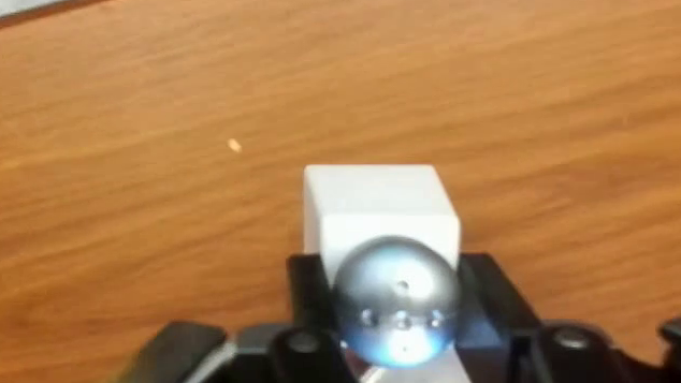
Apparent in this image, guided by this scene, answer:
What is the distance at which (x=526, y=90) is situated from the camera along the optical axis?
35.3 centimetres

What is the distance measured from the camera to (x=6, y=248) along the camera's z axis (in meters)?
0.340

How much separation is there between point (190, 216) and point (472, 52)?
5.57 inches

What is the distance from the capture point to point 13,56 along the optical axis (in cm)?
33.4

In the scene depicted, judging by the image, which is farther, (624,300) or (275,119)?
(624,300)

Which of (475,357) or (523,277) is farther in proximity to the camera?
(523,277)

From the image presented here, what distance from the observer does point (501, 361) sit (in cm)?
12.9

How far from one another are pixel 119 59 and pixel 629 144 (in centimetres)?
22.5

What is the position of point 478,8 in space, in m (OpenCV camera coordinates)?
(0.058, -0.078, 0.347)

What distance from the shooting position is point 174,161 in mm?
343

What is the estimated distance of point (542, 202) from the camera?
0.359 meters

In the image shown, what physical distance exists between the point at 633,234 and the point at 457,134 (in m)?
0.091

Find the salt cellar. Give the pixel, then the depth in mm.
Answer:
(381,209), 172 mm

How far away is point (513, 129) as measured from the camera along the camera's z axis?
0.354 metres

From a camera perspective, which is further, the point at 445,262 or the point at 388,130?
the point at 388,130

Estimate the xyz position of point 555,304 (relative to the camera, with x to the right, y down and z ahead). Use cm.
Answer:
(9.6, 5.1, 36.5)

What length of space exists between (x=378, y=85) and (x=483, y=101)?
1.82 inches

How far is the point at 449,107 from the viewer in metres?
0.350
